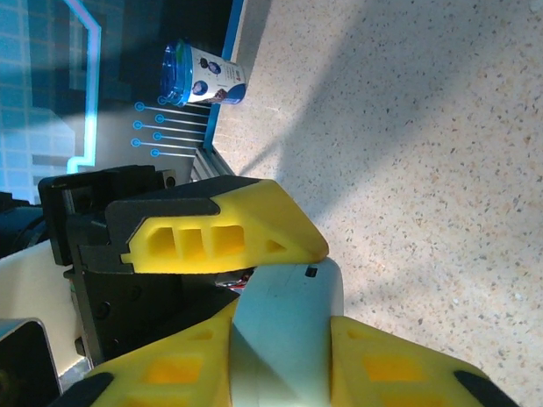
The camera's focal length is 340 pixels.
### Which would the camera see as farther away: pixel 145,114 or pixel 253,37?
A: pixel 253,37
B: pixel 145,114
B

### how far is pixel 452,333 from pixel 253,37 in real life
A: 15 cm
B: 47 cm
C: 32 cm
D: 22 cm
B

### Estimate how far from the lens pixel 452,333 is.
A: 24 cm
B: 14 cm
A

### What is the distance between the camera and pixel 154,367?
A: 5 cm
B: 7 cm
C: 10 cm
B

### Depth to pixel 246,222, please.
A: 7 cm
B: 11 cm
B

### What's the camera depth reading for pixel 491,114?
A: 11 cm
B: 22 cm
B

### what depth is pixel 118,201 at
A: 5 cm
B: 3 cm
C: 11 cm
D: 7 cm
C

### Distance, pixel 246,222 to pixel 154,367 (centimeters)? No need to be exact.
5 cm

